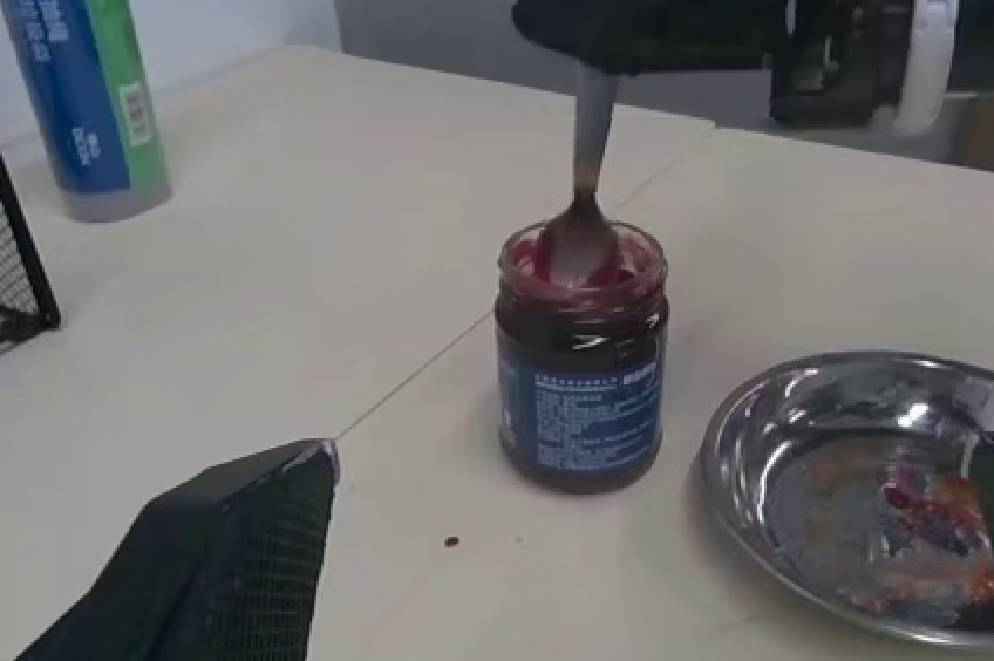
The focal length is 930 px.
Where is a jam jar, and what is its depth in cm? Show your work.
Location: (582, 355)
Endpoints: (498, 357), (664, 357)
Size in pixels = 664 - 498 = 166 px
Actual size ≈ 5.4 cm
Depth = focal length · actual size / size in pixels = 930 · 5.4 / 166 = 30.3 cm
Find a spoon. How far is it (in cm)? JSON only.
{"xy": [575, 244], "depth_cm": 29.0}
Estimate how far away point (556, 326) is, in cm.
28.1
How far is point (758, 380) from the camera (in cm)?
33.2
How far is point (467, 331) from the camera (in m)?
0.41
